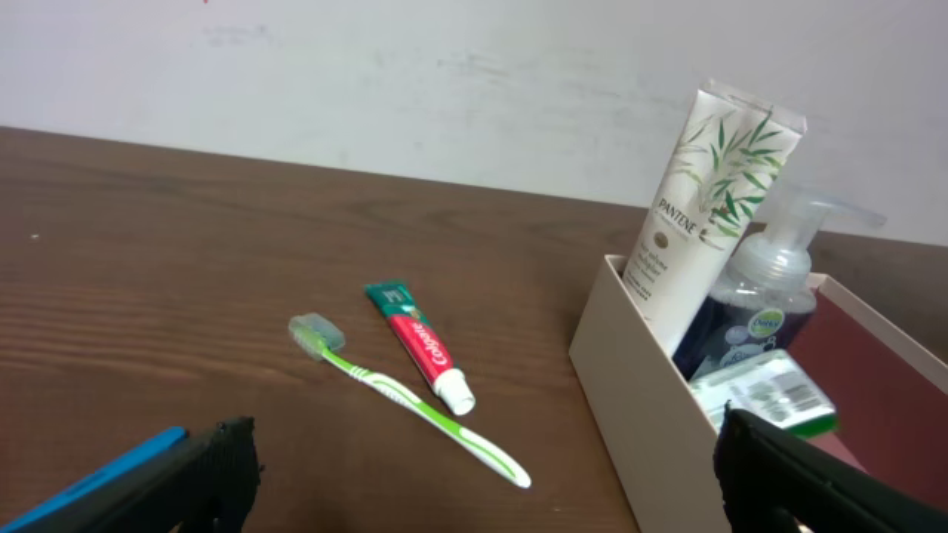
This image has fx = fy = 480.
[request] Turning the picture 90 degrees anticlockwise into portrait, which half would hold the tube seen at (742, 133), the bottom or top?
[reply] Top
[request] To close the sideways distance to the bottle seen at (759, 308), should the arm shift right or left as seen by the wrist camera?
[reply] Right
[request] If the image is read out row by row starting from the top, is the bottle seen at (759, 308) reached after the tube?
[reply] Yes
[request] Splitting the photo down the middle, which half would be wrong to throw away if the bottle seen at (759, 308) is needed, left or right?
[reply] Right
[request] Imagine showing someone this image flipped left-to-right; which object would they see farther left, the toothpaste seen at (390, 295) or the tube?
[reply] The tube
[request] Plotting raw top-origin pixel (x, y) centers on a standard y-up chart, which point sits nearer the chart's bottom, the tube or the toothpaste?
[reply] The tube
